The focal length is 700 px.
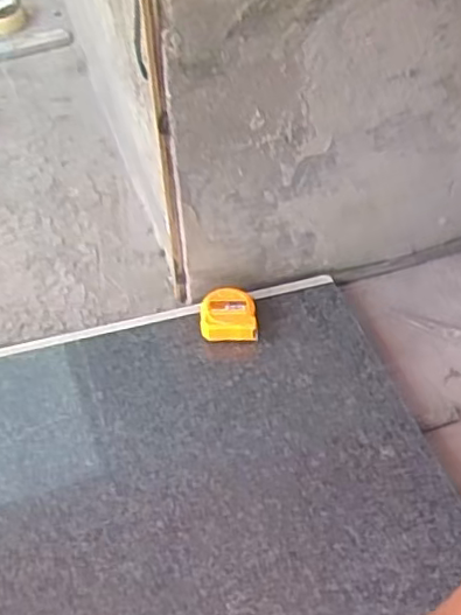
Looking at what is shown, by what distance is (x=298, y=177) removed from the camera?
0.744 meters

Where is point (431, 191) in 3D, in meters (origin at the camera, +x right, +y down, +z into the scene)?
(0.238, -0.135, 0.829)

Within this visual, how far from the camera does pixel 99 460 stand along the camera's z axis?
664mm

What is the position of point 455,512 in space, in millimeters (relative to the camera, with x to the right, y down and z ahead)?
(204, 186, 607)

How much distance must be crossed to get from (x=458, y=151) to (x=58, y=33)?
2.695 feet

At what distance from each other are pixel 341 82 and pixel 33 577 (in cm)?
52.4

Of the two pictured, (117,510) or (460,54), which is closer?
(117,510)

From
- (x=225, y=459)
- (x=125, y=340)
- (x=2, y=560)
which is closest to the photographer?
(x=2, y=560)

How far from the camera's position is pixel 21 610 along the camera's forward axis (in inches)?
22.05

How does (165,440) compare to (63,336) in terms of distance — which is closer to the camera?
(165,440)

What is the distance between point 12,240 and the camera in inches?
36.96

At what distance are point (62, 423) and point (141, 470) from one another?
101mm

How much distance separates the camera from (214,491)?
0.633m

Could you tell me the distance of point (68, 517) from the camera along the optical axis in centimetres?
62.1

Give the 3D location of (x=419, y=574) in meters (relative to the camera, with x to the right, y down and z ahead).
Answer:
(0.161, 0.228, 0.568)

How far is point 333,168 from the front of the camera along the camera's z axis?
75.2 centimetres

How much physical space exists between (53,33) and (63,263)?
2.010 ft

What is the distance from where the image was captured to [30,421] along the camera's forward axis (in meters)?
0.699

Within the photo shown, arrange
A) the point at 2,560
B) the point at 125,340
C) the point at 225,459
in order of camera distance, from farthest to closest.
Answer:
the point at 125,340 > the point at 225,459 > the point at 2,560

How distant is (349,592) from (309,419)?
18.0 centimetres

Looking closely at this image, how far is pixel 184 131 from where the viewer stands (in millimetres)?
664

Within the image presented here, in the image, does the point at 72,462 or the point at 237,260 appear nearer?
the point at 72,462

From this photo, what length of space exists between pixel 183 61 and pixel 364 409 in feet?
1.191
